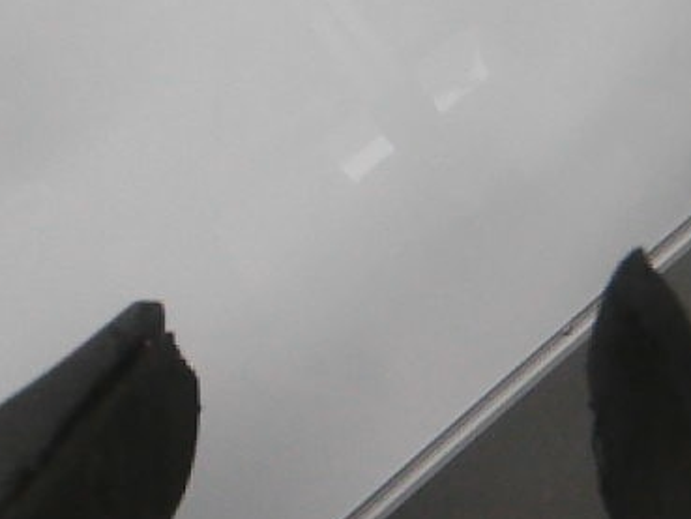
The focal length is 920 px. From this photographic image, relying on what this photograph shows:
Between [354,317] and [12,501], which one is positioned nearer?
[12,501]

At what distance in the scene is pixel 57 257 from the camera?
0.314m

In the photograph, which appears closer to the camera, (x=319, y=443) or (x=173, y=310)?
(x=173, y=310)

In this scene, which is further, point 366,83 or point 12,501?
point 366,83

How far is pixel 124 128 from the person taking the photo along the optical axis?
11.87 inches

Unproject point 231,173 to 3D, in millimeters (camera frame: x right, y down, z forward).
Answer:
(-41, -31, 328)

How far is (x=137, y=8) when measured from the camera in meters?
0.284

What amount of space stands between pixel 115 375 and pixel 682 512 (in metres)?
0.058

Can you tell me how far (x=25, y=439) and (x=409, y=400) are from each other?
0.345m

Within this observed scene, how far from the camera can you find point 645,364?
10.3 cm

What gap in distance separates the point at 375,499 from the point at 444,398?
0.057m

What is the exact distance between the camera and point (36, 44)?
27.6 centimetres

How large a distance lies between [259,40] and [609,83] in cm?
16.2

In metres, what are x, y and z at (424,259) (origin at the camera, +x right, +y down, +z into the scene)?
(0.033, 0.000, 0.387)

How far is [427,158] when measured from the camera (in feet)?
1.189

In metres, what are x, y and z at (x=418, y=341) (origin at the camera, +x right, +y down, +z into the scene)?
(0.032, 0.036, 0.408)

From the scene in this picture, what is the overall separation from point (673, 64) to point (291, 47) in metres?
0.184

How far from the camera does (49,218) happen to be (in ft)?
1.001

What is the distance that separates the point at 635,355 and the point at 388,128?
25.0cm

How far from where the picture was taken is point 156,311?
111 millimetres

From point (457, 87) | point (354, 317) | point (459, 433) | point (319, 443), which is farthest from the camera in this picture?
point (459, 433)

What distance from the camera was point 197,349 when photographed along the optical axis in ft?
1.176

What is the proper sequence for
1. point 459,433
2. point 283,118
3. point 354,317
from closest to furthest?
point 283,118
point 354,317
point 459,433
